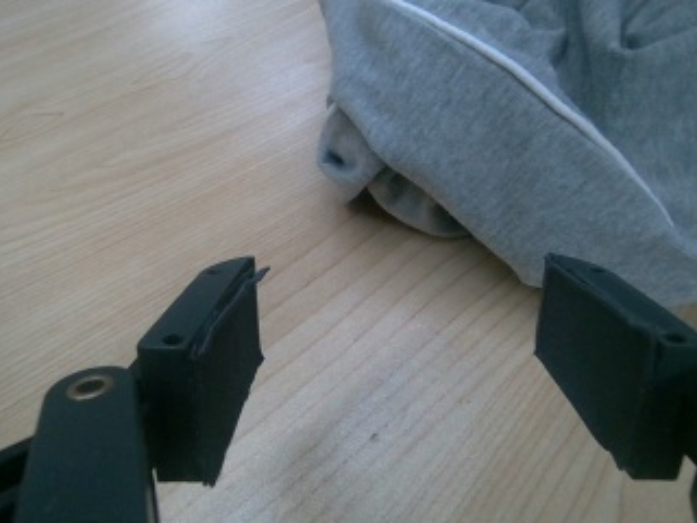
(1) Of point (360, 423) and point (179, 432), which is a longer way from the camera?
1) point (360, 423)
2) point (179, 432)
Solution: 1) point (360, 423)
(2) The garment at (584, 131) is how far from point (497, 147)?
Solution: 2.4 cm.
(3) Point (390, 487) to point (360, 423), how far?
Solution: 2.0 cm.
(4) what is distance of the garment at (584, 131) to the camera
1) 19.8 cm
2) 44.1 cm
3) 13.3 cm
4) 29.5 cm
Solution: 3) 13.3 cm
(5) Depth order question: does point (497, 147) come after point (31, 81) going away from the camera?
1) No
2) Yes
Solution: 1) No
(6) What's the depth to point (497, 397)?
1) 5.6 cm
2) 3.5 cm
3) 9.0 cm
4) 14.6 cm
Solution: 4) 14.6 cm
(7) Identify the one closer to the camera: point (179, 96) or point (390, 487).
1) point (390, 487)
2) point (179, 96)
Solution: 1) point (390, 487)
